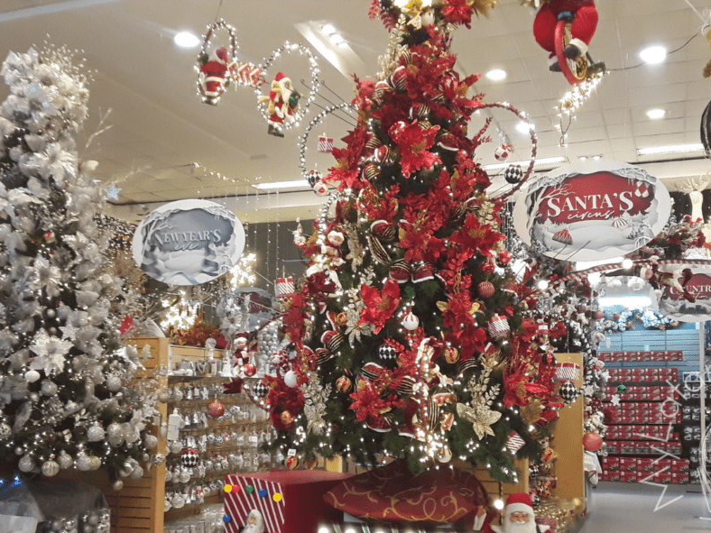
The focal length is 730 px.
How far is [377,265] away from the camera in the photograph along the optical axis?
3.31 meters

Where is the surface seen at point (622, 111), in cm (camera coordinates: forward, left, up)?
(771, -283, 165)

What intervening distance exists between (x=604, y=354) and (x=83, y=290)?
8581 mm

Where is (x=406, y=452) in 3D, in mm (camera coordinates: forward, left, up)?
(3009, -210, -763)

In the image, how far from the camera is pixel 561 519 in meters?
5.94

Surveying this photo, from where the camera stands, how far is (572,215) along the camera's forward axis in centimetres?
407

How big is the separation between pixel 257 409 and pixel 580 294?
306 cm

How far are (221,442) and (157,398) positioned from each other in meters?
1.18

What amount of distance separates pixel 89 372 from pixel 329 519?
1.74 meters

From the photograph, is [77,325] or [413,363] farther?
[77,325]

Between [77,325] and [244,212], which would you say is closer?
[77,325]

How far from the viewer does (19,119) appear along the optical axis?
447cm

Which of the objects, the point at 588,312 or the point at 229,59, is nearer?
the point at 229,59

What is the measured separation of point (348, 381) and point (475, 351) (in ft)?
1.86

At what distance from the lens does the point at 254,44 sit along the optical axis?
20.7 ft

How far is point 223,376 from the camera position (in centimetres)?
609

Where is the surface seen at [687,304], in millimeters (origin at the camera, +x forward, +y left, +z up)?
(7214, -3296, -377)

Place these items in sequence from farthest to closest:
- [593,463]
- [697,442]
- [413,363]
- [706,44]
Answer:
[697,442], [593,463], [706,44], [413,363]

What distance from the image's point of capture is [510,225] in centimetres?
909

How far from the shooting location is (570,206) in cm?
409

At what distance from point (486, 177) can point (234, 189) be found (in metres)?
8.05

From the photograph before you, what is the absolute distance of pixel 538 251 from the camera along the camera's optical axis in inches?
167

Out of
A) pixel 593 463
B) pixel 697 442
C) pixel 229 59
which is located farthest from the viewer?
pixel 697 442
